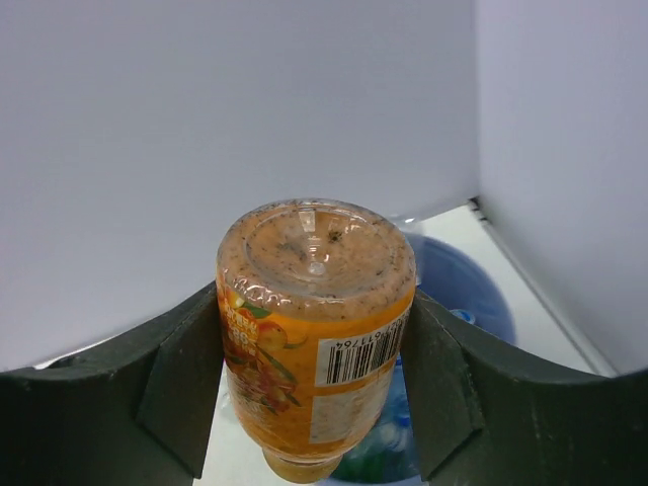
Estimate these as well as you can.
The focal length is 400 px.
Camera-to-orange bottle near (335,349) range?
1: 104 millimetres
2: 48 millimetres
1

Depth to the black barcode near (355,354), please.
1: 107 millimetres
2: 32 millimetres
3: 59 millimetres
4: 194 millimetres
1

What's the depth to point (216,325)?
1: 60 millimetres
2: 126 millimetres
2

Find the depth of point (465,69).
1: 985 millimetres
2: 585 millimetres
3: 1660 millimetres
2

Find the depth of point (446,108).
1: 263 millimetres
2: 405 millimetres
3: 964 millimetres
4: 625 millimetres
4

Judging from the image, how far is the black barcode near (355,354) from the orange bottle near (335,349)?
7 millimetres.

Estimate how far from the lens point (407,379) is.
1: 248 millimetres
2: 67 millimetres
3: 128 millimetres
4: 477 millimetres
3

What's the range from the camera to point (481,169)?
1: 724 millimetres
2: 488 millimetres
1

